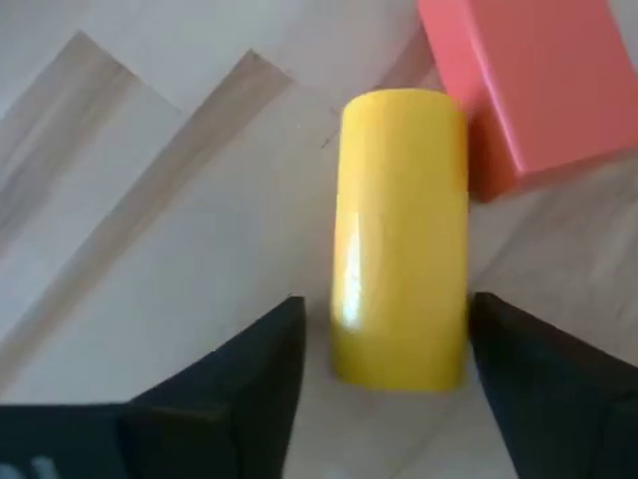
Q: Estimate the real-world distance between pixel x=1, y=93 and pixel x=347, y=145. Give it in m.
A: 0.104 m.
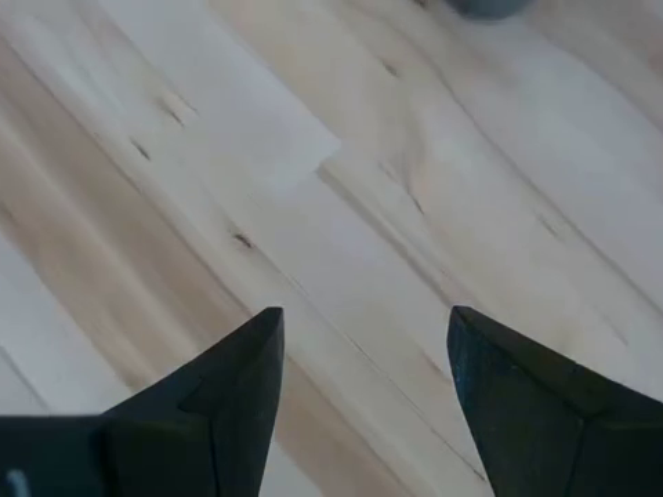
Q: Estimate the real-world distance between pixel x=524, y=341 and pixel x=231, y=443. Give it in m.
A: 0.056 m.
